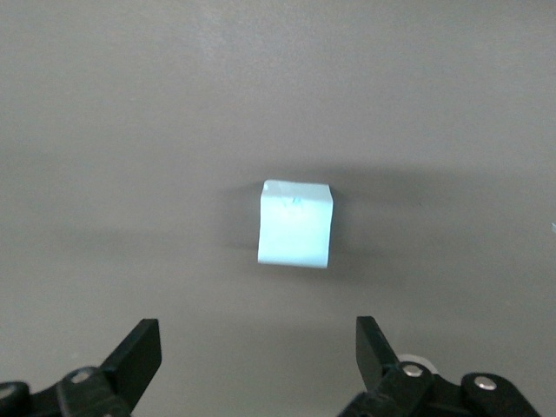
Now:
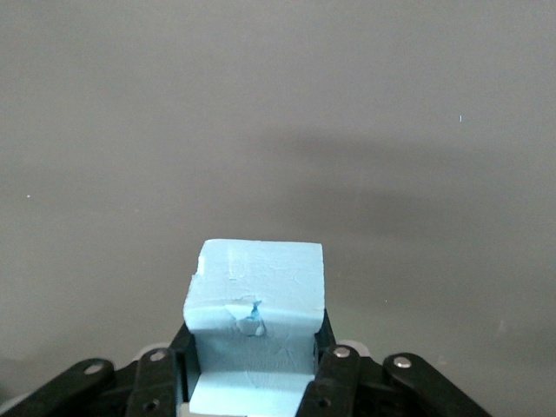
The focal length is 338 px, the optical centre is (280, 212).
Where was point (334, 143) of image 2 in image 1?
[356, 266]
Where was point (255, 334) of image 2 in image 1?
moved
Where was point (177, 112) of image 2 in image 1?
[122, 226]
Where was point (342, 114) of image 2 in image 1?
[367, 225]
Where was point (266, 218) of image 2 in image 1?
[257, 368]
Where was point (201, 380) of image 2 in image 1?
moved
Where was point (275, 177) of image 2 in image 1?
[269, 313]
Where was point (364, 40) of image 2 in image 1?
[397, 120]
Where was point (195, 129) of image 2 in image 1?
[149, 249]
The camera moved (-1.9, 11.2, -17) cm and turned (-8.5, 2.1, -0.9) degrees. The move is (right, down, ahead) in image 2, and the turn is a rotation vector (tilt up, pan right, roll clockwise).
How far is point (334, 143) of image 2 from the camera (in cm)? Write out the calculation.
Same point in image 1: (356, 266)
Lens distortion: small
Corrected for the turn = (356, 266) rotated by (8.5, -2.1, 0.9) degrees = (342, 216)
Disparity in y = 216 - 143 = 73 px
Pixels from centre = 216 - 212 = 4 px
Depth = (focal length · move down - pixels from centre · move ahead) / disparity = (338 · 11.2 - 4 · (-17)) / 73 = (3785.6 - (-68)) / 73 = 3853.6 / 73 = 52.8 cm
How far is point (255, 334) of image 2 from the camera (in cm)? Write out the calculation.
Same point in image 1: it moved, so can't triangulate
Depth by eye ≈ 13.1 cm
